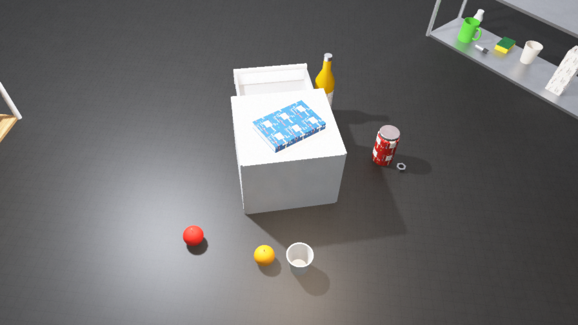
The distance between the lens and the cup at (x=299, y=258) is 1.31 m.
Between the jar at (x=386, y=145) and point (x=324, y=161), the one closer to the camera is point (x=324, y=161).
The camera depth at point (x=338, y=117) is 1.76 m.
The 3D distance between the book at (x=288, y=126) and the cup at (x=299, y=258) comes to 0.42 m.
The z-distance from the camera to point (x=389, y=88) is 1.89 m.
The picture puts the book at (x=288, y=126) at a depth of 1.31 m.
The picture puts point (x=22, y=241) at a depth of 1.33 m.
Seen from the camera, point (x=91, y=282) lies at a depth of 1.25 m.
